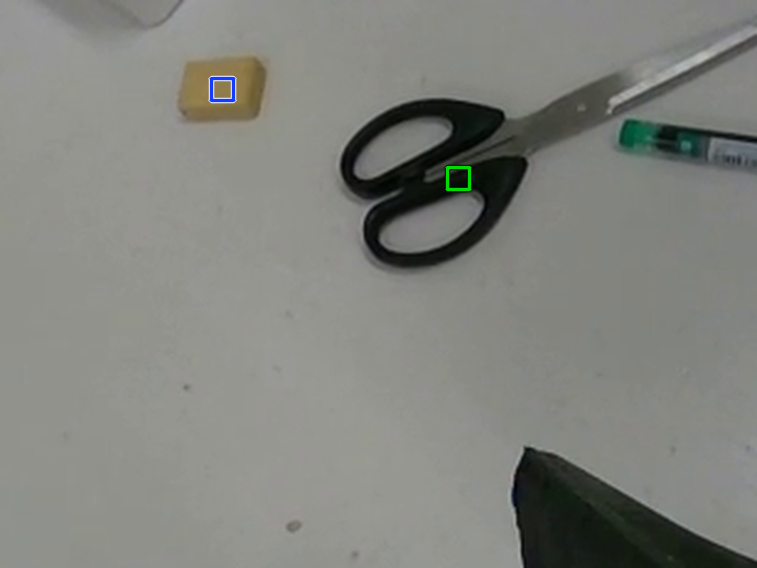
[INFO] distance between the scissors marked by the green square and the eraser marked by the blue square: 4 inches
